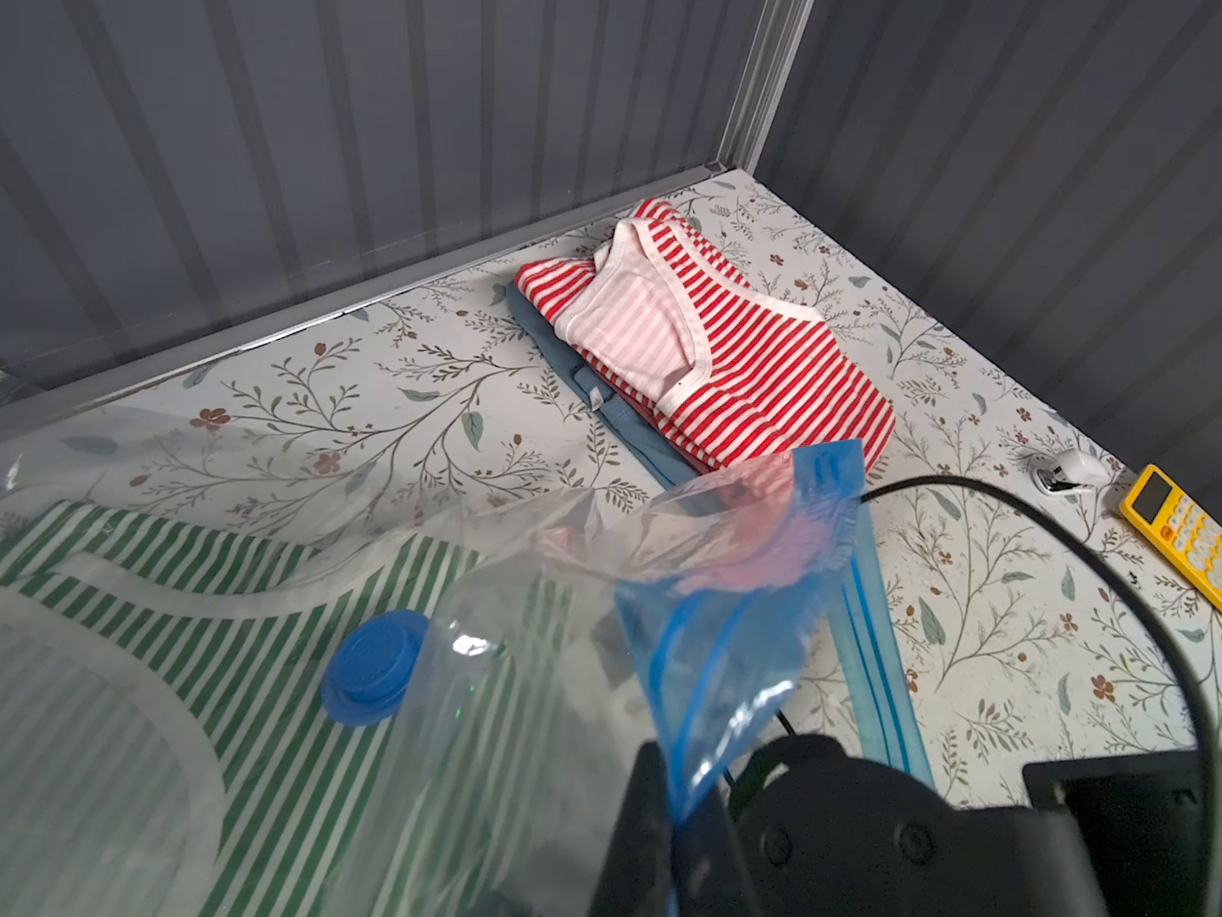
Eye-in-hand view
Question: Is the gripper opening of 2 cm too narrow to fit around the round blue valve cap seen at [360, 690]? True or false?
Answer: true

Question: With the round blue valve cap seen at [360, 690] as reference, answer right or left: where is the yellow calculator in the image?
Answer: right

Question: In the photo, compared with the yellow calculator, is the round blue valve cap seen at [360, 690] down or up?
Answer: down

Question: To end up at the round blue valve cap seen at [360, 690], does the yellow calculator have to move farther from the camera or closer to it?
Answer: closer

